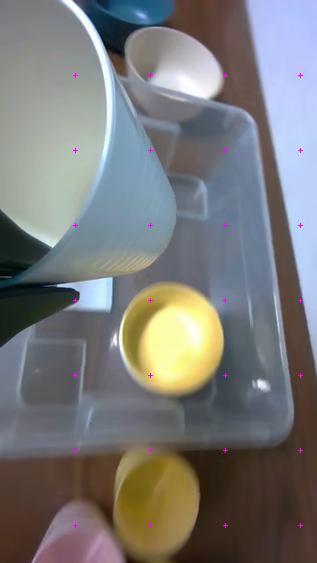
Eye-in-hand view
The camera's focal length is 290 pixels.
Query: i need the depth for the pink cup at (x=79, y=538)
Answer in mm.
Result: 243 millimetres
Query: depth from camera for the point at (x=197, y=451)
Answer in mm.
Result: 351 millimetres
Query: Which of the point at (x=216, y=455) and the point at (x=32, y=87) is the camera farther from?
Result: the point at (x=216, y=455)
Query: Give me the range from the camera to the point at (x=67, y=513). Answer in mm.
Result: 285 millimetres
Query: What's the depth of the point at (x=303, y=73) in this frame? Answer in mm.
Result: 483 millimetres
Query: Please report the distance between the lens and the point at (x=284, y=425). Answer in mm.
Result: 253 millimetres
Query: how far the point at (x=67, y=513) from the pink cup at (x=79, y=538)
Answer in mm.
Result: 50 millimetres
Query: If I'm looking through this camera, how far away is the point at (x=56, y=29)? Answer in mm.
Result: 86 millimetres
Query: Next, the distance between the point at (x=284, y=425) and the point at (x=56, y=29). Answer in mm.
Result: 302 millimetres
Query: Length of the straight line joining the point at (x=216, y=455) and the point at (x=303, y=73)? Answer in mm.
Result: 612 millimetres
